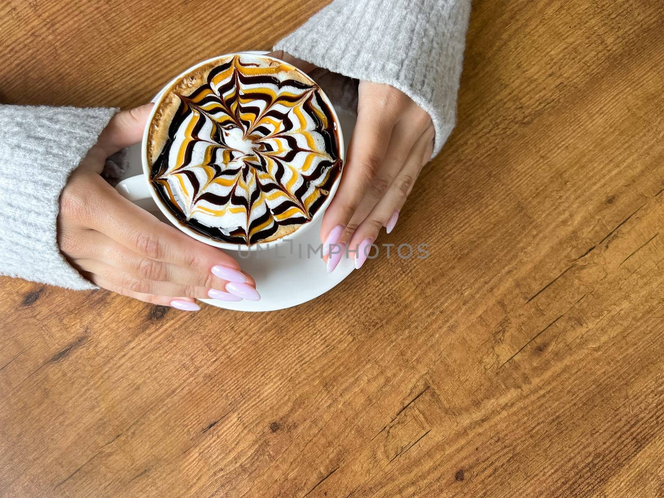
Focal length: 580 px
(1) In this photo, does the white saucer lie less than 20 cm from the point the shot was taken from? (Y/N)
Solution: N
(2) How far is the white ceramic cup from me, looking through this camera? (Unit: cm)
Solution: 31.7 cm
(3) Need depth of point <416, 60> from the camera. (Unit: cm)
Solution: 34.0 cm
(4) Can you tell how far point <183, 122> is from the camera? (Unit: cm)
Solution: 30.9 cm
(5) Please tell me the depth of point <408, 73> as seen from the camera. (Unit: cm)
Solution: 33.3 cm
